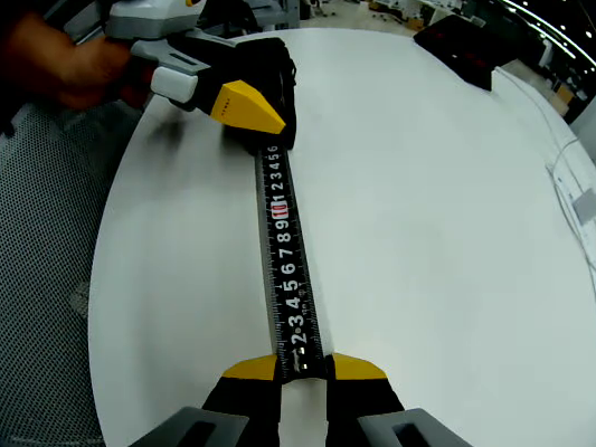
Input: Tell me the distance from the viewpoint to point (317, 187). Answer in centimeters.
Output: approximately 17cm
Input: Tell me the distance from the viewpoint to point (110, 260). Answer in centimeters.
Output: approximately 15cm
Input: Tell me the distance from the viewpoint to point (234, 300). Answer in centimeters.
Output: approximately 14cm
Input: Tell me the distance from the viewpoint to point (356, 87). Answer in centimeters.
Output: approximately 24cm
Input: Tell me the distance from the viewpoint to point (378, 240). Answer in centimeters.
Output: approximately 15cm
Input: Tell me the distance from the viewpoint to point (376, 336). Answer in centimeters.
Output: approximately 12cm
